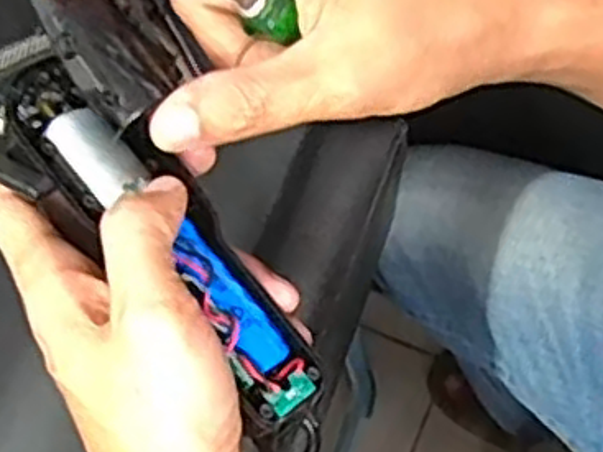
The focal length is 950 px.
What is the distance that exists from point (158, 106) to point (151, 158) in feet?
0.079

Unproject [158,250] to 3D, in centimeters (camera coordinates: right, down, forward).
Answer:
(-4.5, 0.8, 29.8)

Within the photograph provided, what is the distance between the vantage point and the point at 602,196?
0.645m

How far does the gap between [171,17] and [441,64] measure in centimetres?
9.7

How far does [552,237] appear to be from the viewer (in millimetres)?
624

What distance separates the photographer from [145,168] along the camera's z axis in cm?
34.3

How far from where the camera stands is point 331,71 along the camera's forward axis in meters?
0.325

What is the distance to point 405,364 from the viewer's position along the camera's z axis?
1140 mm

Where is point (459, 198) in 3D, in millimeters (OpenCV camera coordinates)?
(111, -18, 682)

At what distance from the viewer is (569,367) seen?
0.591 metres

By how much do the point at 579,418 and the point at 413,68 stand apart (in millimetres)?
338

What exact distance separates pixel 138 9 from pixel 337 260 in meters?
0.247

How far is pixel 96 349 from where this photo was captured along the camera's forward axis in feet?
0.958

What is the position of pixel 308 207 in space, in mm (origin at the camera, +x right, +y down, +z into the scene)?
(4, -9, 546)

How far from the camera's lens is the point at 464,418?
1089mm

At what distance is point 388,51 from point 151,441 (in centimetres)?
14.9

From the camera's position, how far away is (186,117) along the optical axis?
1.072 feet

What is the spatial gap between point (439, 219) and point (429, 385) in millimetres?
448
